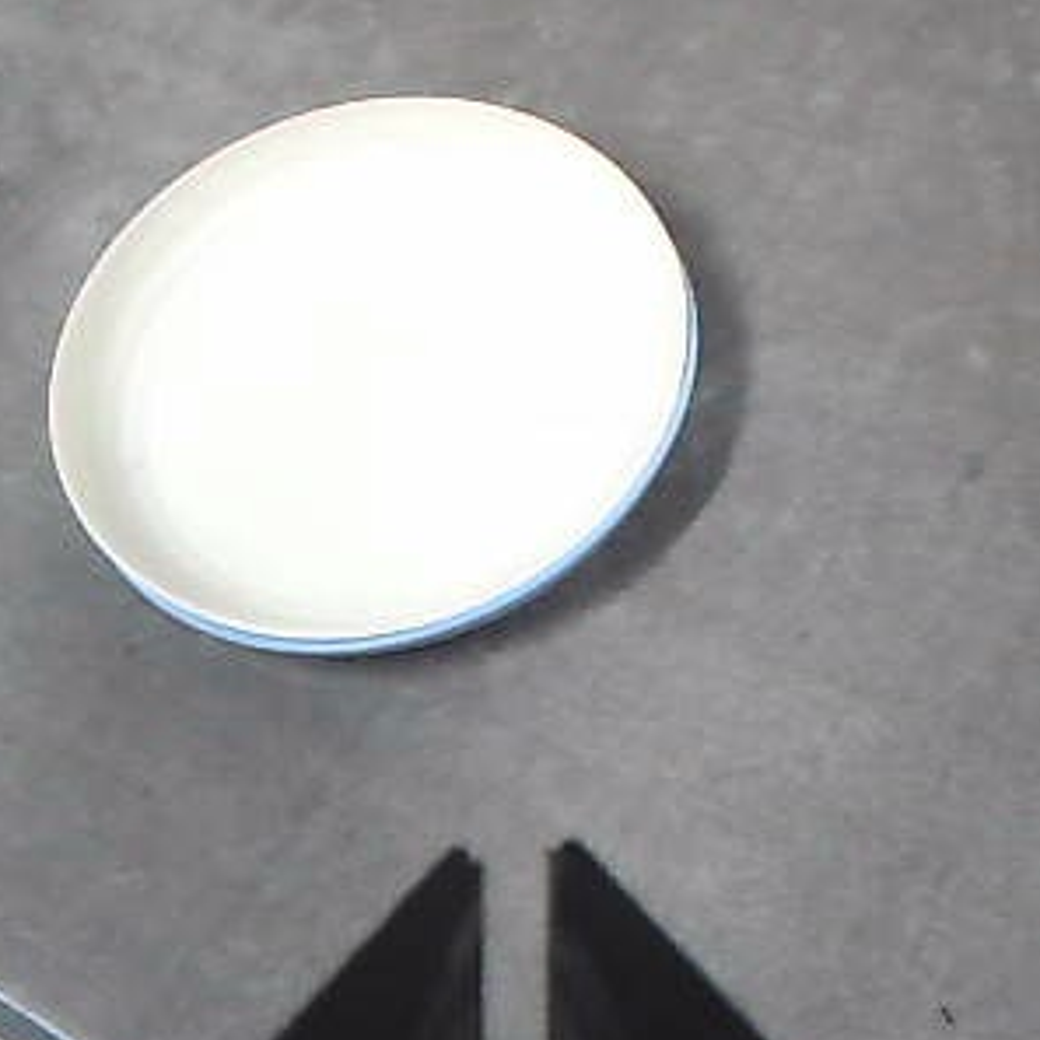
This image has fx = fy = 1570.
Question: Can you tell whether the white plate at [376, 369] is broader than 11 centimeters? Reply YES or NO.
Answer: YES

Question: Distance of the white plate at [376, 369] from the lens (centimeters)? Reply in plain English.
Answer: Relative to the camera, the white plate at [376, 369] sits at a depth of 51.1 centimeters.

